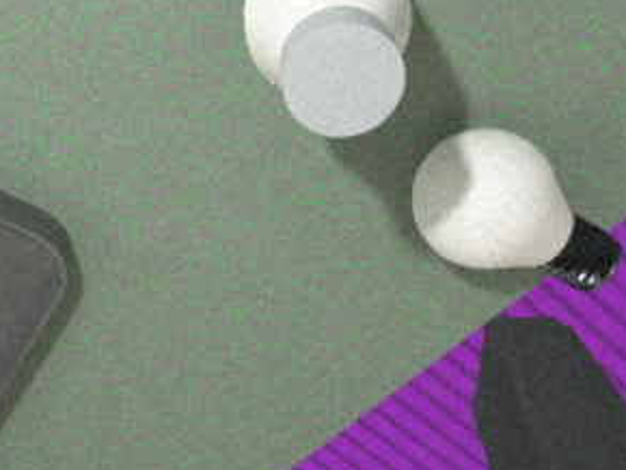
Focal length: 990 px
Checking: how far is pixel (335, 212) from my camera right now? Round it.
42 cm.

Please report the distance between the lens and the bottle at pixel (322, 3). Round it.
25 cm.

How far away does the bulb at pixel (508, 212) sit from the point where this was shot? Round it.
36 cm.

